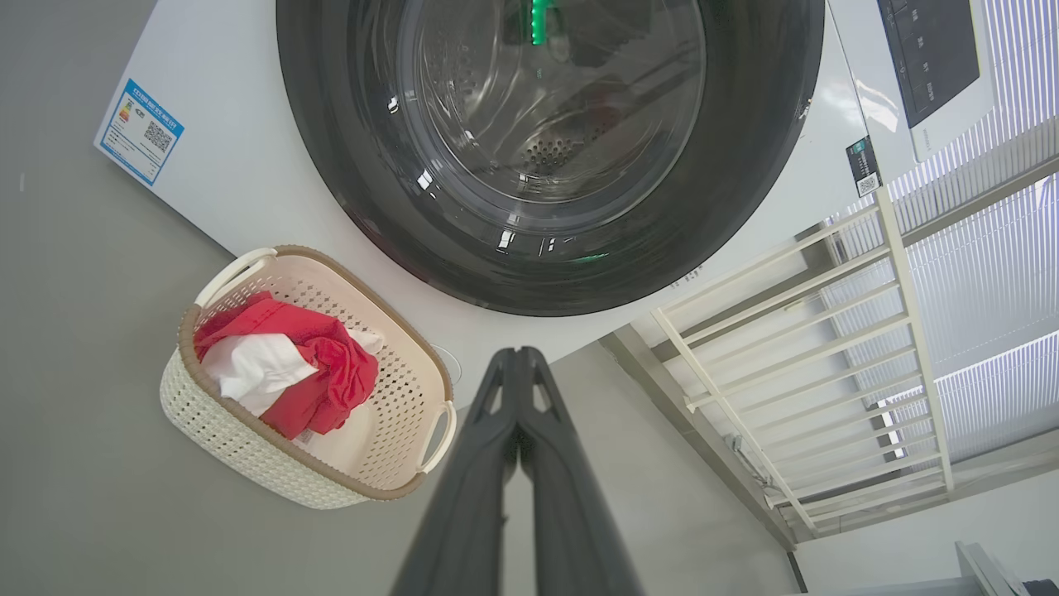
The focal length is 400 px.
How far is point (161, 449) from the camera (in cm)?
38.3
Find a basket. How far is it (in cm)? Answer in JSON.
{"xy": [358, 464], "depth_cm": 52.3}
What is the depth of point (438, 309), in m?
0.559
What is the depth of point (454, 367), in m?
0.623
